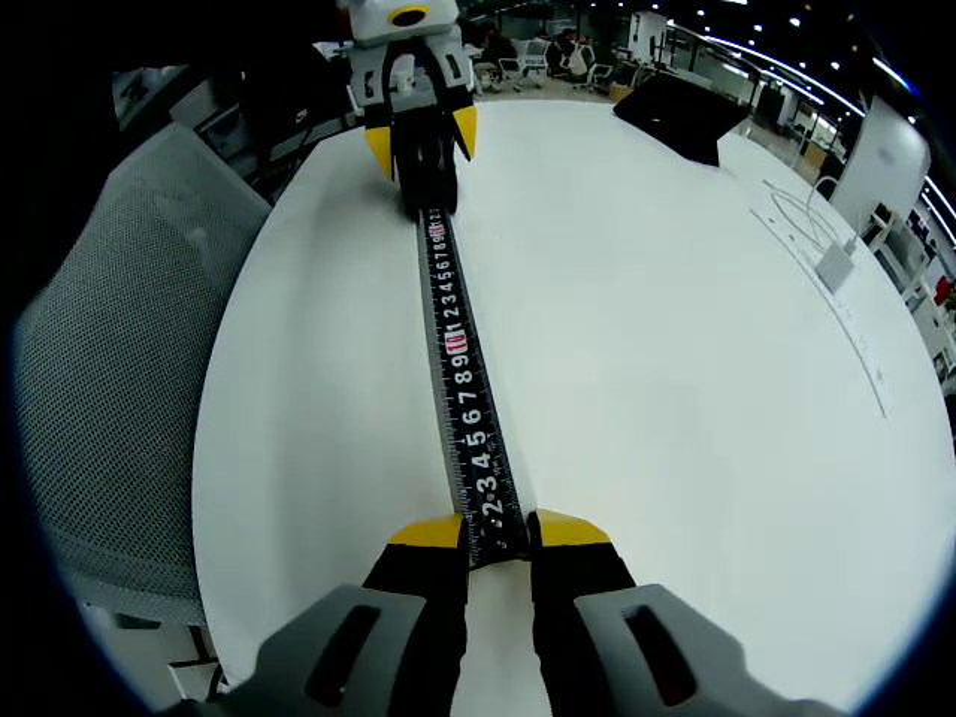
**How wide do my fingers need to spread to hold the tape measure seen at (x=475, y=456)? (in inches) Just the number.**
1.0

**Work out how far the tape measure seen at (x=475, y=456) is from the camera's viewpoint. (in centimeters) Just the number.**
13.1

